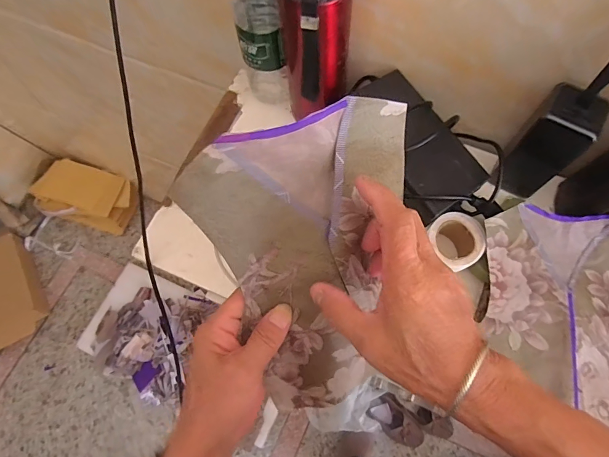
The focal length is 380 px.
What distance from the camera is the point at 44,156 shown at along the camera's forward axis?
1392mm

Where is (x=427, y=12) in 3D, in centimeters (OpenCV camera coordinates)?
(12.1, -21.0, 38.0)

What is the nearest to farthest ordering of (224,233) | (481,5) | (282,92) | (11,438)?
(224,233) < (481,5) < (282,92) < (11,438)

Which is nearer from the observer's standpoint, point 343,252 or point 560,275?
point 343,252

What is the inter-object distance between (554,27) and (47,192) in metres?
1.409

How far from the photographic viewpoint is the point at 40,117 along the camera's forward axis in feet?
4.093

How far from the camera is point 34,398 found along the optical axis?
1176 mm

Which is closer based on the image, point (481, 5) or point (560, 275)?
point (481, 5)

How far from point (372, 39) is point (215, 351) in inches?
14.69

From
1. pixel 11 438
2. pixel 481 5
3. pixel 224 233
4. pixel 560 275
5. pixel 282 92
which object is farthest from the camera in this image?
pixel 11 438

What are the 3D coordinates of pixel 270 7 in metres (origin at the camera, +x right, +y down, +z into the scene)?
(-0.034, -0.226, 0.403)

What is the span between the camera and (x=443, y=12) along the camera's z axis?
1.221ft

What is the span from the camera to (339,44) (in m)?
0.406

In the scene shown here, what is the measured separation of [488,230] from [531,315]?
0.100 metres

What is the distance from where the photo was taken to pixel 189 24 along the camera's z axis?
0.547 m

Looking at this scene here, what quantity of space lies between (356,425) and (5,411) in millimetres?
1072

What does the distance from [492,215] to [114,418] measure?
1.253m

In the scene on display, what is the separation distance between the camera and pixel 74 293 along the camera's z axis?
127.3cm

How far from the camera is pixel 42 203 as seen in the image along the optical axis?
1.294 metres

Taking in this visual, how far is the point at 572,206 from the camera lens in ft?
1.503

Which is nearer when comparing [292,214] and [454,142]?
[292,214]

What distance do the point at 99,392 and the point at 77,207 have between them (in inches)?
23.68

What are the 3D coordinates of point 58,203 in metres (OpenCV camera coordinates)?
(-0.821, -0.078, 1.282)
